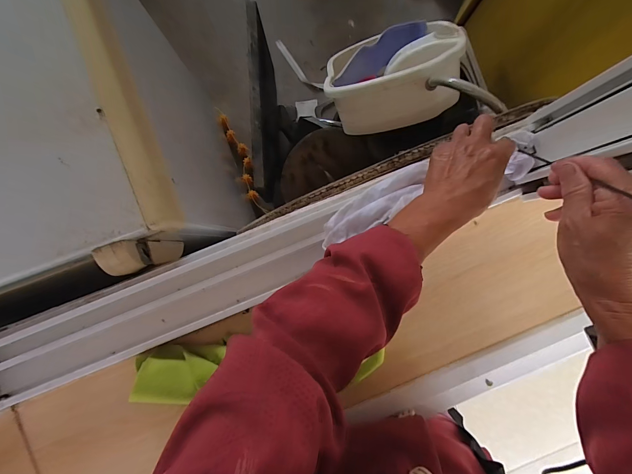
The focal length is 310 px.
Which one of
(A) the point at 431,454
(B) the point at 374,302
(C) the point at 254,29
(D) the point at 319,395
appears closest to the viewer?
(D) the point at 319,395

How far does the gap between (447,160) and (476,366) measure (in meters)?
0.28

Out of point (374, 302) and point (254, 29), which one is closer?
point (374, 302)

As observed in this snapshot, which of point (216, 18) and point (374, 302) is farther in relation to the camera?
point (216, 18)

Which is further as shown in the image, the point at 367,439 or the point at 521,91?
the point at 521,91

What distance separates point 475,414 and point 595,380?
44.10 inches

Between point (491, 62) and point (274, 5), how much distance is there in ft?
2.84

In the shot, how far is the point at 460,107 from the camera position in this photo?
1.06 m

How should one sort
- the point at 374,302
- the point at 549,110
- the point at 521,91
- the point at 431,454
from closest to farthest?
the point at 374,302 < the point at 431,454 < the point at 549,110 < the point at 521,91

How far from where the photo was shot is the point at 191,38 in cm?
121.3

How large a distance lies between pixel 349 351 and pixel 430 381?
230 mm

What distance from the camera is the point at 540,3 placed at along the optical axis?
0.80 meters

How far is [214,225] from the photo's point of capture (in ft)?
2.30

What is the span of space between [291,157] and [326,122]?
0.26m

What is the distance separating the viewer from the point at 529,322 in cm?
40.8

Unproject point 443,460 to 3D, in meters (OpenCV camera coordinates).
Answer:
(0.127, 0.222, 0.304)

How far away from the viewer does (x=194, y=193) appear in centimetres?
65.9

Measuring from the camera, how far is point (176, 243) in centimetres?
52.9

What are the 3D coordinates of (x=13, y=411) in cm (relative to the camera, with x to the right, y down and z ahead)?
(-36.6, 21.1, 37.0)

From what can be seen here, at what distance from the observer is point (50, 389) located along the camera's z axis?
1.212 feet

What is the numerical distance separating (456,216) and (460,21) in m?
1.08

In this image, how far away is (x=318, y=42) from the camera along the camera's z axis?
1.24 metres

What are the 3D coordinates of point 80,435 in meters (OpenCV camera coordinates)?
(-0.301, 0.253, 0.391)
